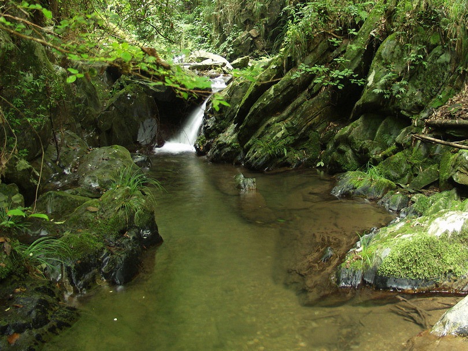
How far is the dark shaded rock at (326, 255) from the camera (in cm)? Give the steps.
Opposite edges: (330, 246), (322, 262)
Actual size ≈ 23.4 cm
Size in pixels = √((330 - 322)² + (262 - 246)²) = 18 px
Focal length ≈ 350 px
Depth = focal length × actual size / size in pixels = 350 × 23.4 / 18 = 455.0 cm
